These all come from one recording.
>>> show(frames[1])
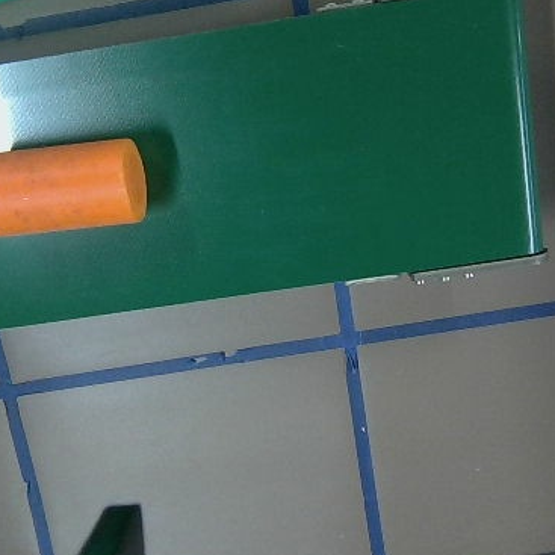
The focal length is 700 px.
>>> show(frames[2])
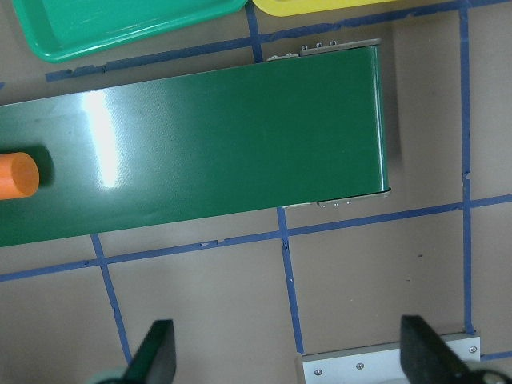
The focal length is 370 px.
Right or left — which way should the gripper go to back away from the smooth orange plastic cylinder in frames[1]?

Right.

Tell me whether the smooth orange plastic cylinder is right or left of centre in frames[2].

Left.

